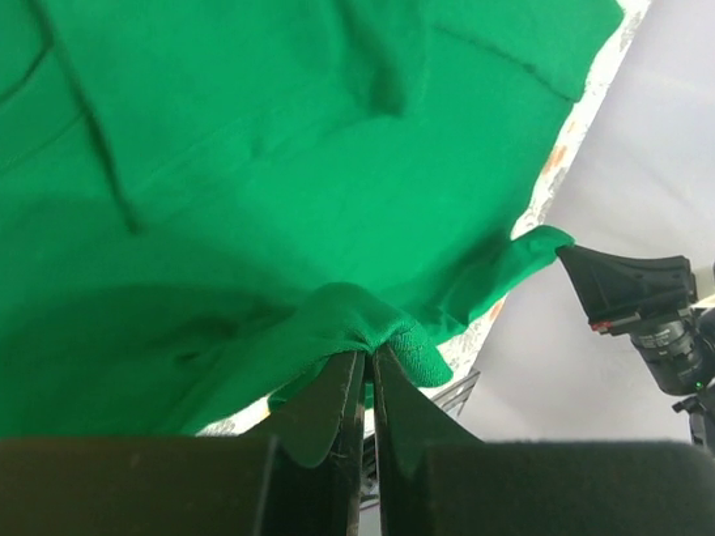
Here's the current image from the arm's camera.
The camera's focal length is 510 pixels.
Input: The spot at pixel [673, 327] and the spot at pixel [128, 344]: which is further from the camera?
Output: the spot at pixel [673, 327]
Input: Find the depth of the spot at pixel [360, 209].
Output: 13.0 in
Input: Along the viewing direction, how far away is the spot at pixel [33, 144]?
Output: 6.3 in
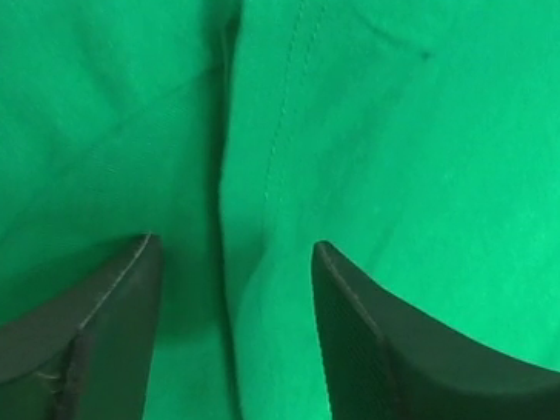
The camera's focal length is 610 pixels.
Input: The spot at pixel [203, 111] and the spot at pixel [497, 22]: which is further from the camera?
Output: the spot at pixel [497, 22]
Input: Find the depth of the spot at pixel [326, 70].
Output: 6.3 in
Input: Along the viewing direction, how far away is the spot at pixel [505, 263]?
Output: 9.9 in
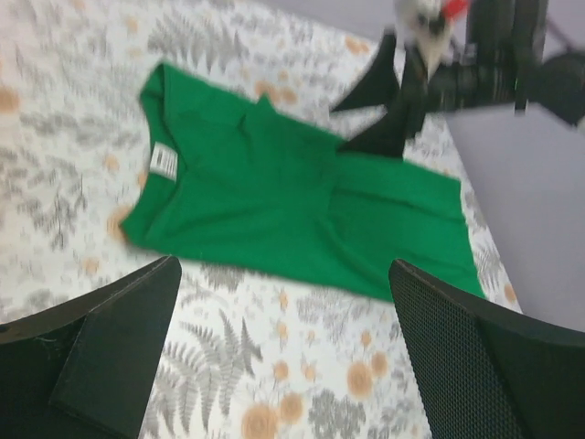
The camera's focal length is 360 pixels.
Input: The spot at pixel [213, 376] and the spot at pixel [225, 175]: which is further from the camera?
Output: the spot at pixel [225, 175]
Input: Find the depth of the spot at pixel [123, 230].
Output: 13.4 in
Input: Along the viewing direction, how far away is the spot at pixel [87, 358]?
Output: 3.3 in
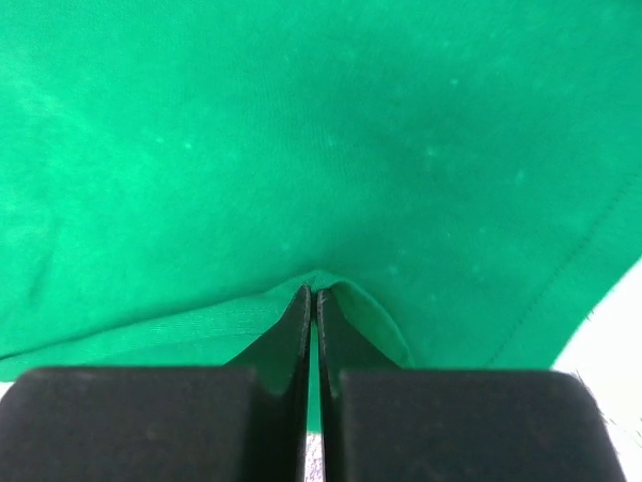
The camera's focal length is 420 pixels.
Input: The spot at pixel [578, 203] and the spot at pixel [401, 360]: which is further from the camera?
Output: the spot at pixel [401, 360]
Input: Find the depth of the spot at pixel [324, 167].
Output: 6.1 in
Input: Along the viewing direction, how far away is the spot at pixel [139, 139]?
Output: 6.4 in
